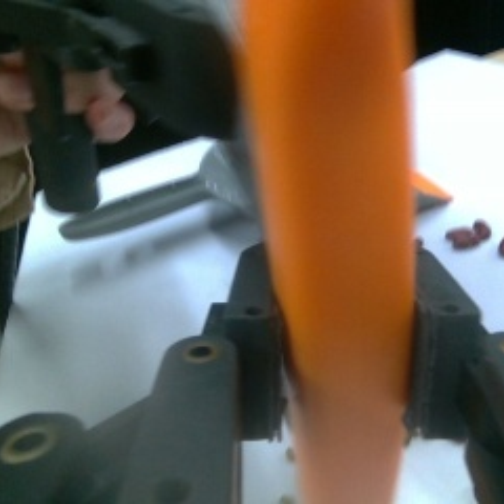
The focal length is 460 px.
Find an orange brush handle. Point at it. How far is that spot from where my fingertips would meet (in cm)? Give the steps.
Where the fingertips would meet: at (327, 277), depth ≈ 11.2 cm
Orange brush handle: at (326, 47), depth ≈ 6.1 cm
Forward = object depth − fingertip depth = 6.1 − 11.2 = -5.1 cm
Right of the fingertips ≈ -0.4 cm
Down from the fingertips ≈ -3.4 cm
Total distance = √(forward² + right² + down²) = √((-5.1)² + (-0.4)² + (-3.4)²) = 6.1 cm
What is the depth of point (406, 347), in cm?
8.1
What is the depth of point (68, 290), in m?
0.319
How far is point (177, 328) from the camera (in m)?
0.265
